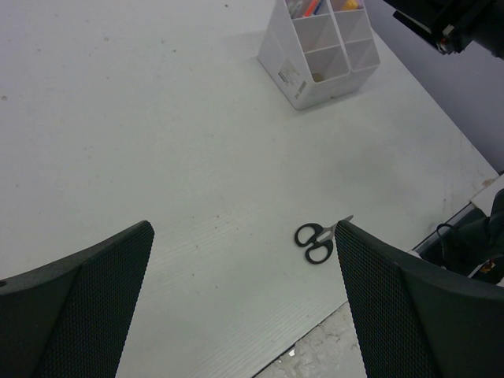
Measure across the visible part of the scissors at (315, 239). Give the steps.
True size ≈ 6.0 cm
Opposite edges: (315, 264), (316, 224)
Apparent size = √((316 - 315)² + (264 - 224)²) = 40 px
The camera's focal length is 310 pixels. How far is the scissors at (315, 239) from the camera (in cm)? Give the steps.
Distance from the camera = focal length × true size / apparent size = 310 × 6.0 / 40 = 46.5 cm
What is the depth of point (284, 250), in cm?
42.6
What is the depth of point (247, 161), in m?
0.47
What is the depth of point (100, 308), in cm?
10.1
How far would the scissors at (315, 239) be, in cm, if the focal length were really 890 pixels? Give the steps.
Distance from the camera = focal length × true size / apparent size = 890 × 6.0 / 40 = 133.5 cm
